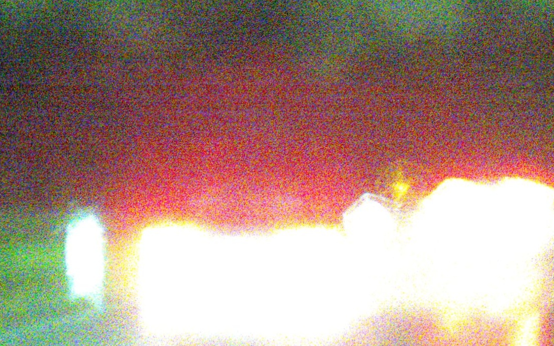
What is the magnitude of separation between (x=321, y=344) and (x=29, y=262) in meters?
23.0

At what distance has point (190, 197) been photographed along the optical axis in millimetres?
14370

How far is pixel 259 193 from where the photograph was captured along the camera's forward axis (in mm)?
14307

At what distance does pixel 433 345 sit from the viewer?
55.6 ft

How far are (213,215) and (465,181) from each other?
19.6 metres

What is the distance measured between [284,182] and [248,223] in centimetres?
45

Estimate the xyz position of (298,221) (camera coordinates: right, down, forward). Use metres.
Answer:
(0.17, 0.40, 14.25)

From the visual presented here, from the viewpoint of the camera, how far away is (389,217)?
40.2m

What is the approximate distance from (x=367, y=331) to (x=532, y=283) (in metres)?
19.4

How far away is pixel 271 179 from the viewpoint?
14225 millimetres

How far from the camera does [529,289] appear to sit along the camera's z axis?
3314cm

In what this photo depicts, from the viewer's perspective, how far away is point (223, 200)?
1451cm

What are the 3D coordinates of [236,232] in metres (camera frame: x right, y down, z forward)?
(-0.33, 0.49, 14.14)

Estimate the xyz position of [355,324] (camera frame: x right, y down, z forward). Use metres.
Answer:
(0.63, 1.22, 14.11)

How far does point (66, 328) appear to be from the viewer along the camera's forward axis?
18.3 meters

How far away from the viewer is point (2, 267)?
35.1 m
